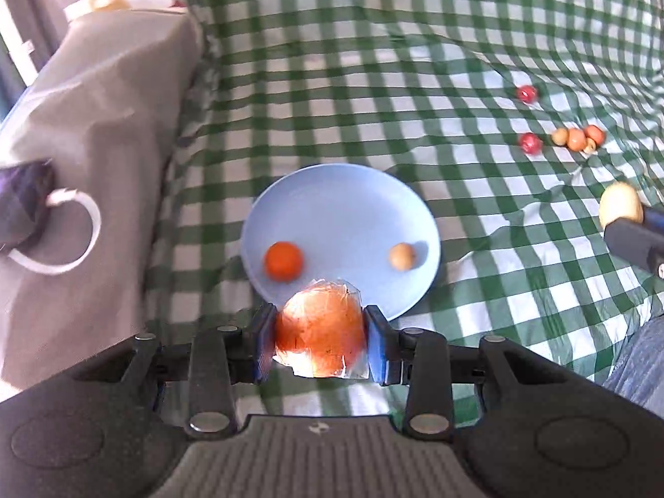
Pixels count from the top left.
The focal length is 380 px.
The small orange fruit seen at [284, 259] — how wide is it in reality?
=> ~0.038 m.
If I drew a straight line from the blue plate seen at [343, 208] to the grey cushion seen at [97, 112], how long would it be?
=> ~0.271 m.
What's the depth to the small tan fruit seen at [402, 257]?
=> ~0.353 m.
